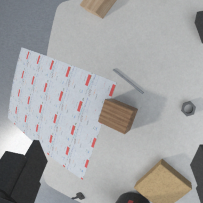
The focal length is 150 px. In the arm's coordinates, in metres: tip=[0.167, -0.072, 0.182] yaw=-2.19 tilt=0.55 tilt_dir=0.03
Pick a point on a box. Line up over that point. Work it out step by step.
Box: pixel (163, 185)
Where the gripper would land: (152, 119)
Gap right in the image: about 0.029 m
Gap up in the image: about -0.098 m
Image right, in the arm's axes = (cos(yaw), sin(yaw)) = (cos(-2.19), sin(-2.19)) = (-0.580, -0.814)
Image up, in the arm's axes = (-sin(yaw), cos(yaw)) = (0.814, -0.580)
Move = gap right * image right + gap up * image up = 0.029 * (-0.580, -0.814) + (-0.098) * (0.814, -0.580) = (-0.097, 0.033) m
Target = tip + move = (0.167, -0.072) + (-0.097, 0.033) = (0.070, -0.039) m
Length of the move = sqrt((-0.097)^2 + 0.033^2) = 0.102 m
Lined up already (within 0.02 m)? 0.102 >= 0.02, so no
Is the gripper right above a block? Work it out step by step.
Block: pixel (117, 115)
Where the gripper would land: (152, 119)
Gap right in the image: about -0.046 m
Gap up in the image: about 0.008 m
Image right, in the arm's axes = (cos(yaw), sin(yaw)) = (cos(-2.19), sin(-2.19)) = (-0.580, -0.814)
Image up, in the arm's axes = (-sin(yaw), cos(yaw)) = (0.814, -0.580)
Move = gap right * image right + gap up * image up = -0.046 * (-0.580, -0.814) + 0.008 * (0.814, -0.580) = (0.033, 0.033) m
Target = tip + move = (0.167, -0.072) + (0.033, 0.033) = (0.200, -0.039) m
Length of the move = sqrt(0.033^2 + 0.033^2) = 0.047 m
Lined up (within 0.02 m)? 0.047 >= 0.02, so no
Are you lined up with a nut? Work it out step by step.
Nut: pixel (191, 112)
Where the gripper would land: (152, 119)
Gap right in the image: about 0.058 m
Gap up in the image: about 0.017 m
Image right, in the arm's axes = (cos(yaw), sin(yaw)) = (cos(-2.19), sin(-2.19)) = (-0.580, -0.814)
Image up, in the arm's axes = (-sin(yaw), cos(yaw)) = (0.814, -0.580)
Move = gap right * image right + gap up * image up = 0.058 * (-0.580, -0.814) + 0.017 * (0.814, -0.580) = (-0.020, -0.057) m
Target = tip + move = (0.167, -0.072) + (-0.020, -0.057) = (0.147, -0.129) m
Length of the move = sqrt((-0.020)^2 + (-0.057)^2) = 0.060 m
Lined up (within 0.02 m)? 0.060 >= 0.02, so no
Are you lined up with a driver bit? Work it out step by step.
Driver bit: pixel (128, 81)
Where the gripper would land: (152, 119)
Gap right in the image: about -0.040 m
Gap up in the image: about 0.058 m
Image right, in the arm's axes = (cos(yaw), sin(yaw)) = (cos(-2.19), sin(-2.19)) = (-0.580, -0.814)
Image up, in the arm's axes = (-sin(yaw), cos(yaw)) = (0.814, -0.580)
Move = gap right * image right + gap up * image up = -0.040 * (-0.580, -0.814) + 0.058 * (0.814, -0.580) = (0.070, -0.001) m
Target = tip + move = (0.167, -0.072) + (0.070, -0.001) = (0.237, -0.073) m
Length of the move = sqrt(0.070^2 + (-0.001)^2) = 0.070 m
Lined up (within 0.02 m)? 0.070 >= 0.02, so no
